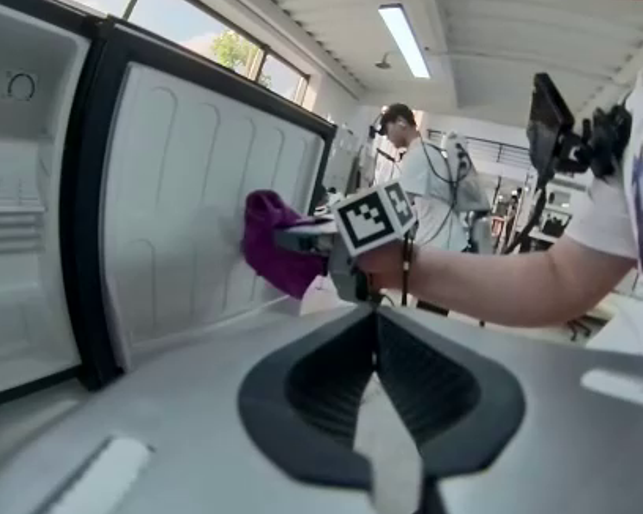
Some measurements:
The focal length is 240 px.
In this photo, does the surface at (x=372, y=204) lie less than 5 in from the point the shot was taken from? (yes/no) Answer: no
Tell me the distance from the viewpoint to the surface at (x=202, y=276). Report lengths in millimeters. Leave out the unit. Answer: 352
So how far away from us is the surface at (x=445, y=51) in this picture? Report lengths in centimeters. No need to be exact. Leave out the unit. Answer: 155
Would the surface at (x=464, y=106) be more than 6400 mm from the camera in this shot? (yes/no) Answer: no
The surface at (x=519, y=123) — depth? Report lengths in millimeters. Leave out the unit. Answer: 2417
